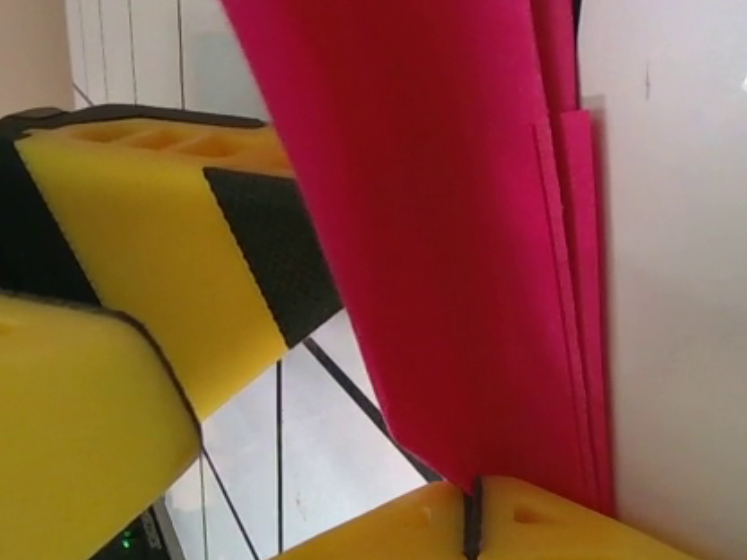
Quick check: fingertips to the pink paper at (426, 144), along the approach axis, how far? About 12 millimeters.
